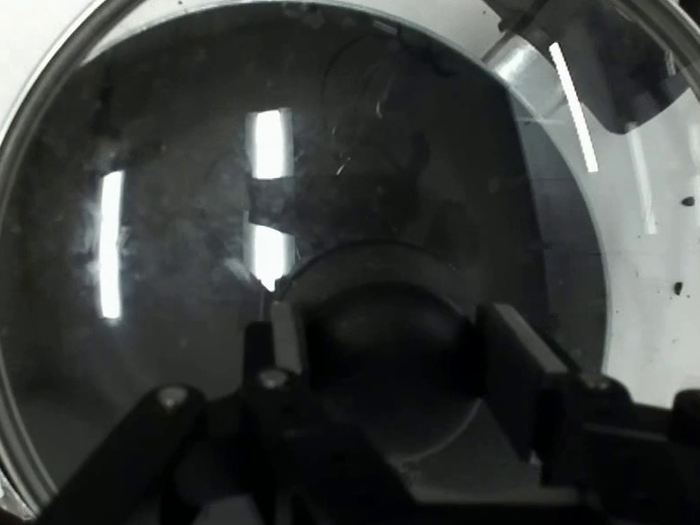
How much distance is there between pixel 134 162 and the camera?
0.651ft

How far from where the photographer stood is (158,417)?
0.359ft

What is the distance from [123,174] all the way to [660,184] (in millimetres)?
279

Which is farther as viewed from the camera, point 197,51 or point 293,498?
point 197,51

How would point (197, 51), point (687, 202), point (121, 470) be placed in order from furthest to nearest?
point (687, 202) > point (197, 51) > point (121, 470)

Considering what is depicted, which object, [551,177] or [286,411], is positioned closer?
[286,411]

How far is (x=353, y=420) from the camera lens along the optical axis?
15.8 cm

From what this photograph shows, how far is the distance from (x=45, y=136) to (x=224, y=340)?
0.280 ft

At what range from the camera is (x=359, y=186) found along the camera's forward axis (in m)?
0.205

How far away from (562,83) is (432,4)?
138 mm

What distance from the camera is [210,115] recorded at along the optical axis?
0.652 ft

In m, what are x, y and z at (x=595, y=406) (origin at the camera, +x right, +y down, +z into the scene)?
(0.044, 0.026, 0.125)

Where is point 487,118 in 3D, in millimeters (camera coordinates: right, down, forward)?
(42, -44, 209)

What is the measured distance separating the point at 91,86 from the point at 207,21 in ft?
0.134

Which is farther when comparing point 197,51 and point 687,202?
point 687,202

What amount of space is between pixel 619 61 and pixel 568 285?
71 millimetres

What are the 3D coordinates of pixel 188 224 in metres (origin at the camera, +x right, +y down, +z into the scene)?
(-0.051, -0.012, 0.202)

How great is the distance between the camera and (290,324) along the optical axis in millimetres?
151

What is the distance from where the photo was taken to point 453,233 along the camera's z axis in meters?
0.210

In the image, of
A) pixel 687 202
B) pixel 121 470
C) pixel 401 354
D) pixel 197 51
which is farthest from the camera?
pixel 687 202

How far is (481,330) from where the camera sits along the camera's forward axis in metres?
0.167

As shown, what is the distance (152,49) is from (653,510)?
0.174m

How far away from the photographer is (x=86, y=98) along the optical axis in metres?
0.195
